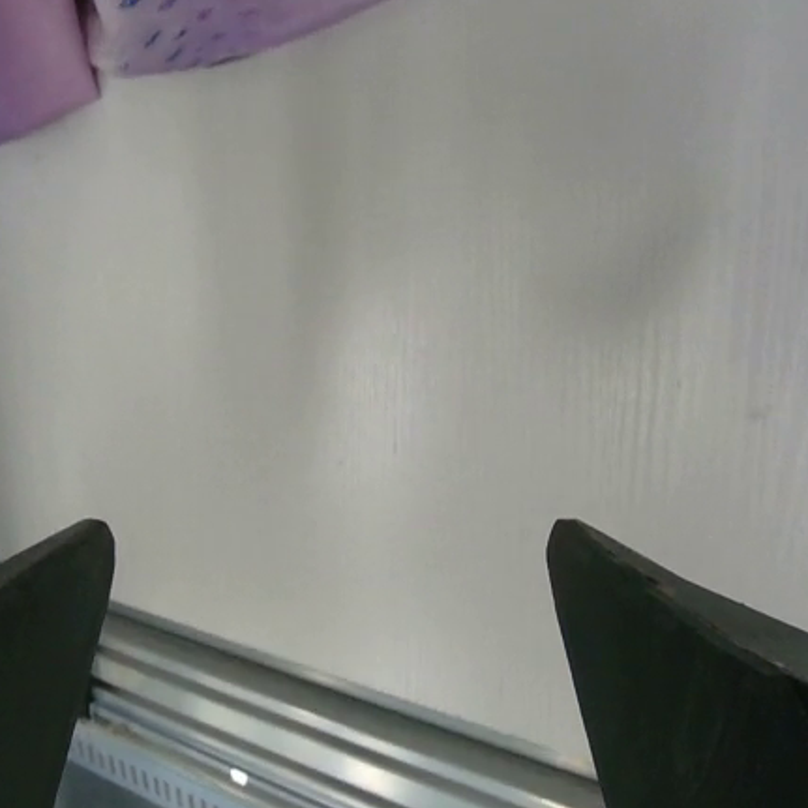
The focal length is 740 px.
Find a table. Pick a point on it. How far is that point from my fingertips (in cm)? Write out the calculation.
Where the fingertips would meet: pixel (328, 530), depth ≈ 14.9 cm
Table: pixel (497, 255), depth ≈ 28.2 cm
Forward = object depth - fingertip depth = 28.2 - 14.9 = 13.3 cm
Right of the fingertips ≈ 6.2 cm
Down from the fingertips ≈ -8.7 cm
Total distance = sqrt(forward^2 + right^2 + down^2) = sqrt(13.3^2 + 6.2^2 + (-8.7)^2) = 17.1 cm
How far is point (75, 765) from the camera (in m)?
0.558
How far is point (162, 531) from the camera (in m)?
0.430
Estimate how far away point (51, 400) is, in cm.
44.4
